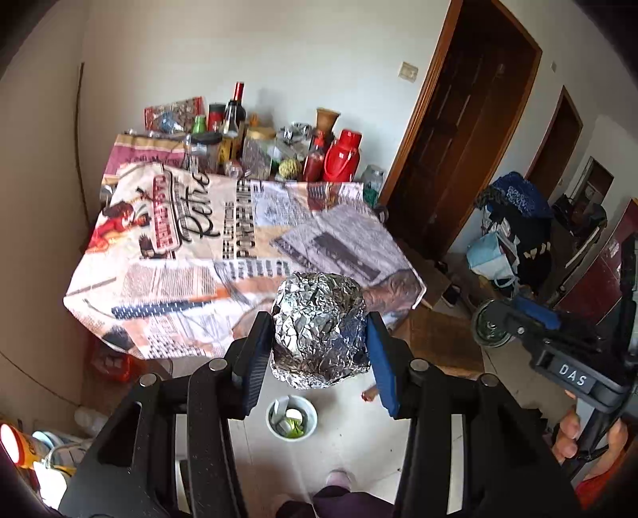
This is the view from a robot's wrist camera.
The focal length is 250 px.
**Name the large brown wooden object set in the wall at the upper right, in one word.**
Door

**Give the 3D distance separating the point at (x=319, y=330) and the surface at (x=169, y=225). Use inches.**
~20.7in

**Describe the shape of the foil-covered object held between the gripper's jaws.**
It is roughly round, with a crumpled surface.

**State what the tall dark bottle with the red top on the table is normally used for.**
It is normally used for holding and pouring a liquid.

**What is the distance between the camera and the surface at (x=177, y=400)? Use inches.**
~2.4in

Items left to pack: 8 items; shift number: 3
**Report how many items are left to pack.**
8 items

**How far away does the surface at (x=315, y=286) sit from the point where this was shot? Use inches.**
~4.4in

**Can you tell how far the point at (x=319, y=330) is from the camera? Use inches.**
~3.8in

